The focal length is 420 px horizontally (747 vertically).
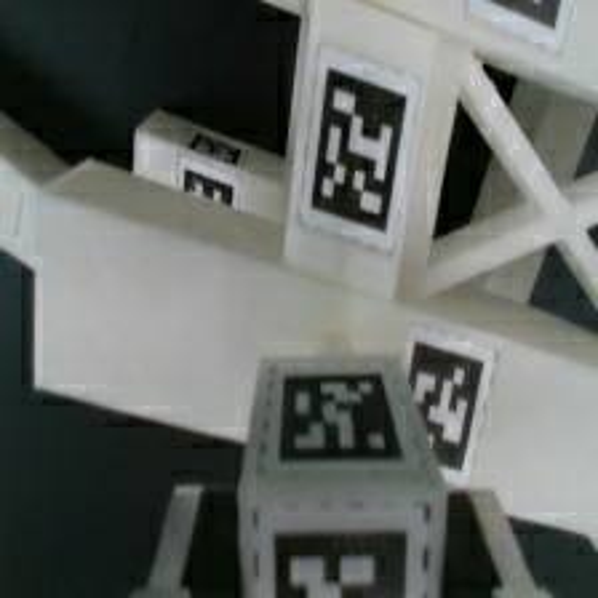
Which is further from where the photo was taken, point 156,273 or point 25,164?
point 25,164

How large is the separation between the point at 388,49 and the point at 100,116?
0.147 m

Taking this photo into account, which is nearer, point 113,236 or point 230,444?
point 113,236

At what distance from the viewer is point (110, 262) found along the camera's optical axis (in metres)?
0.105

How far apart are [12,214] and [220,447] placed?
0.367 feet

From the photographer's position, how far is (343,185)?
107 mm

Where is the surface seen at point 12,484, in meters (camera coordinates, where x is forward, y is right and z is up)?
(0.222, -0.153, -0.056)

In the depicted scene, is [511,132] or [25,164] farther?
[25,164]

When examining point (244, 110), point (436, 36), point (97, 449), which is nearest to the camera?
point (436, 36)

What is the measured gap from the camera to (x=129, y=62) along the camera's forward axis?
191 mm

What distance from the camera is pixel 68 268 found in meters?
0.104

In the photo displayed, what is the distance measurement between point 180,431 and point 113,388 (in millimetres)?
116

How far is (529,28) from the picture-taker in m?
0.103

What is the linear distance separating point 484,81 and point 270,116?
0.354ft

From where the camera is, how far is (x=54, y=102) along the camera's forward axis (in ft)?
0.629

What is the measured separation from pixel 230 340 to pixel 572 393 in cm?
9.7

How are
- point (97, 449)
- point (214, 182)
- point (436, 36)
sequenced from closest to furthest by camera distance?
point (436, 36) → point (214, 182) → point (97, 449)

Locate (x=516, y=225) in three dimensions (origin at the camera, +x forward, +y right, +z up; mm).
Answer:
(122, 62, 11)

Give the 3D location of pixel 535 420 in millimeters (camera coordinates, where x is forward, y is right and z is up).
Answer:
(120, 66, -20)

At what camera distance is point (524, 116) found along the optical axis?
0.607 ft

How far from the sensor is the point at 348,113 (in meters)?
0.104

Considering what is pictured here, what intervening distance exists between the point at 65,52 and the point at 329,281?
0.149 metres

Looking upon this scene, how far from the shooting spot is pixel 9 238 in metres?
0.173
